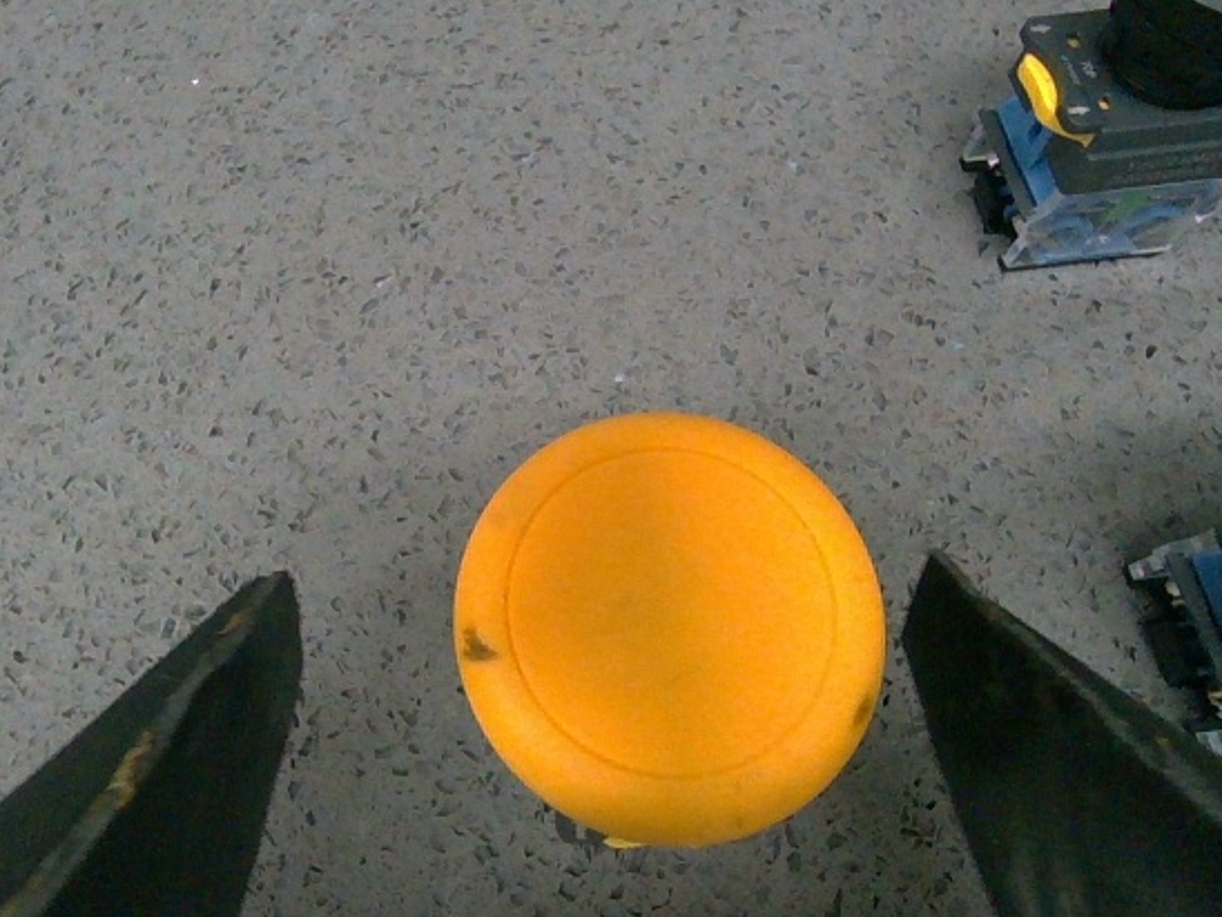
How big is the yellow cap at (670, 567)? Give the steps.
Physical size ≈ 3.8 cm
Endpoints: (670, 416), (670, 844)
Size in the image = 844 - 416 = 428 px
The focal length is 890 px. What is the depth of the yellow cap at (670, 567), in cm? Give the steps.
Distance from the camera = focal length × physical size / size in the image = 890 × 3.8 / 428 = 7.9 cm
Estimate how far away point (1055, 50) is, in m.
0.145
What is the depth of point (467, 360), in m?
0.174
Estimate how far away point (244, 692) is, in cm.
8.3
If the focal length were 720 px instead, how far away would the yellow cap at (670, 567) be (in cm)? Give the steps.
Distance from the camera = focal length × physical size / size in the image = 720 × 3.8 / 428 = 6.4 cm
